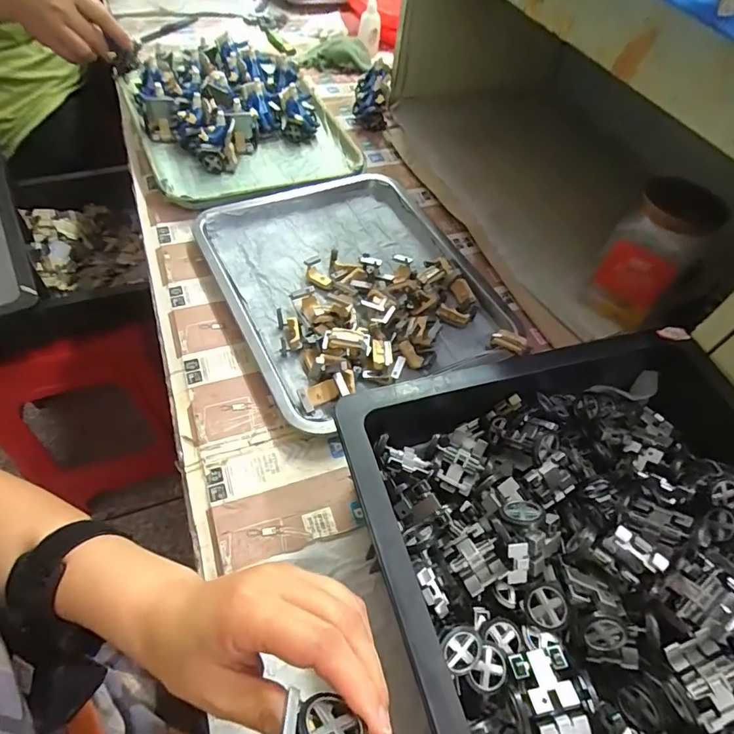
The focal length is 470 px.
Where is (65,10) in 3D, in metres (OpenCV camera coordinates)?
(-0.371, -0.437, 0.582)

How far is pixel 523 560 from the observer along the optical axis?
287 millimetres

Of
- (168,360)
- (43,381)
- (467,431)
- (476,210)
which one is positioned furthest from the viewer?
(43,381)

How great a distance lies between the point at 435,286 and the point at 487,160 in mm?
245

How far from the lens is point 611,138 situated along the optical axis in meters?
0.54

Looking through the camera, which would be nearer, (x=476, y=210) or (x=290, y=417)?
(x=290, y=417)

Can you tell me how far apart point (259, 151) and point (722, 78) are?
1.647 ft

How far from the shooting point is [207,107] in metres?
0.60

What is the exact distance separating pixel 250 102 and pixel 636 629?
0.70 m

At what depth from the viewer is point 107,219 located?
2.767 feet

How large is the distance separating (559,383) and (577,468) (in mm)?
78

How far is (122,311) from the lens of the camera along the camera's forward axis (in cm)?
68.8

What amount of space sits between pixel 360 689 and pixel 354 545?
176mm

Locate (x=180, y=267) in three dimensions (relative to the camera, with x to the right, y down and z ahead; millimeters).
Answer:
(-199, -107, 507)

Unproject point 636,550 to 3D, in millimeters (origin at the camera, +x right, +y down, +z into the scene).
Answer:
(162, 111, 286)

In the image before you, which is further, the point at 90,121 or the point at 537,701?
the point at 90,121

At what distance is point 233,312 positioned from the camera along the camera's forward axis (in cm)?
46.8

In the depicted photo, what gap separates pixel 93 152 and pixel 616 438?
123.5 centimetres

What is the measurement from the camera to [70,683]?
269 millimetres

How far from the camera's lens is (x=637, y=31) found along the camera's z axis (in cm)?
37.4

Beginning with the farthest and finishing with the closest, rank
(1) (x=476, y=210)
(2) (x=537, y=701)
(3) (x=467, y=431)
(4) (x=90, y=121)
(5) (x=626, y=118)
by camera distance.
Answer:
(4) (x=90, y=121)
(1) (x=476, y=210)
(5) (x=626, y=118)
(3) (x=467, y=431)
(2) (x=537, y=701)

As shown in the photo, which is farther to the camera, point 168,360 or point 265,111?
point 265,111

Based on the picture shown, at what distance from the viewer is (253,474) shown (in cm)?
39.1
